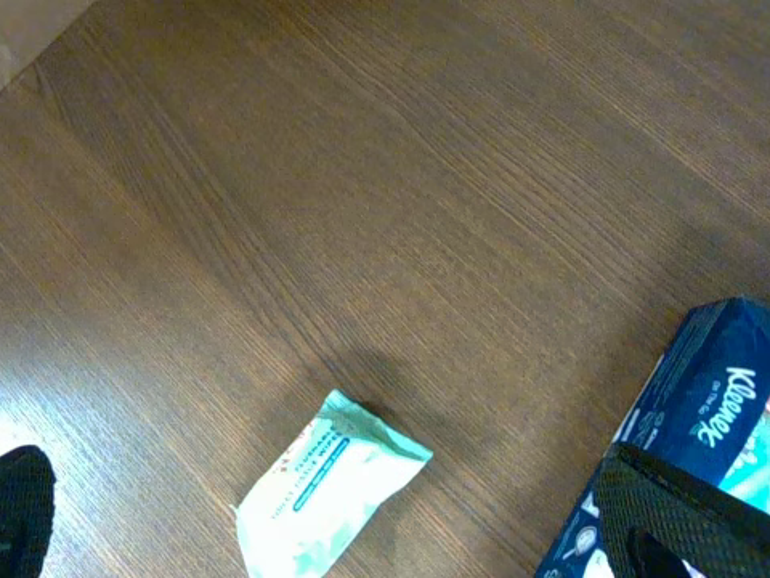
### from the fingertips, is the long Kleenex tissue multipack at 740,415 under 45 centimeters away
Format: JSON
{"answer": true}

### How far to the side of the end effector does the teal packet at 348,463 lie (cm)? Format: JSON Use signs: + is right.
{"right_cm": 0.3}

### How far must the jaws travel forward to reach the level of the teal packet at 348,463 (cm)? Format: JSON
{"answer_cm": 14.6}

